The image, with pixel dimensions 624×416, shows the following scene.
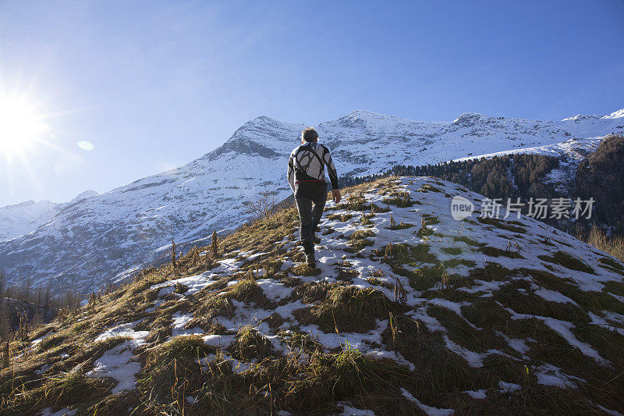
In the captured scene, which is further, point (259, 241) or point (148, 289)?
point (259, 241)

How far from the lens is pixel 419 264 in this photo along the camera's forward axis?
514cm

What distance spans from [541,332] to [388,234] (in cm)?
346

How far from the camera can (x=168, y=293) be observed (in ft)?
18.6

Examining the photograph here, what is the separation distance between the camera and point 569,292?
4.21 m

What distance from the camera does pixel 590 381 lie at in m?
2.70

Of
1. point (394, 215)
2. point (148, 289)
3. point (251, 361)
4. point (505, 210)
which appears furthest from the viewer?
point (505, 210)

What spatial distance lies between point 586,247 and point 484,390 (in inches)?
291

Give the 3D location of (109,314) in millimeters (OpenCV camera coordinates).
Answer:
(-3949, 2085, 5234)

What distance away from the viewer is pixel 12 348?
4.66 metres

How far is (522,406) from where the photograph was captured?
244cm

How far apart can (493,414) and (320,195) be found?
174 inches

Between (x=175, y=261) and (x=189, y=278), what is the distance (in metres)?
1.69

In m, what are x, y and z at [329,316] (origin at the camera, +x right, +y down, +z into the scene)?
(0.25, 1.56, 3.87)

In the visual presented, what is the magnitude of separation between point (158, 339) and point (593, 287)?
695 cm

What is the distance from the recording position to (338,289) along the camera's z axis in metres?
4.26

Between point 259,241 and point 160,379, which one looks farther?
point 259,241

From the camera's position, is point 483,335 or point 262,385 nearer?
point 262,385

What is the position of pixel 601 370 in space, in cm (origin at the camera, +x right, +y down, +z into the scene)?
(307, 172, 284)

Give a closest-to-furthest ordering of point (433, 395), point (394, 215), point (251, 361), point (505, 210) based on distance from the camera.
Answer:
point (433, 395) → point (251, 361) → point (394, 215) → point (505, 210)

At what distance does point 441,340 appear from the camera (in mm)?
3258

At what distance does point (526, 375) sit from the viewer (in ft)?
8.98

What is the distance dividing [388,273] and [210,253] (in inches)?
226
